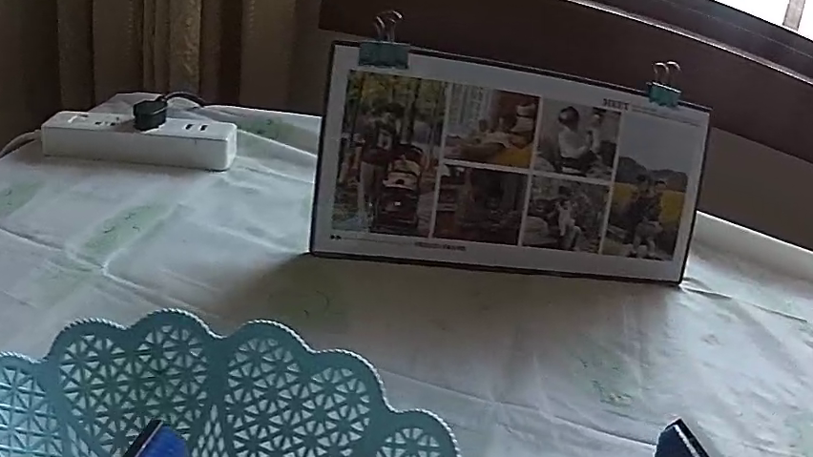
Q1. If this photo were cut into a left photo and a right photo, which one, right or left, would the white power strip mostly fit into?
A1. Left

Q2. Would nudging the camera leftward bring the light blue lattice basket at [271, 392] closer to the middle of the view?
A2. Yes

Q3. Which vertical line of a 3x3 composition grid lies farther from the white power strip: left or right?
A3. Right

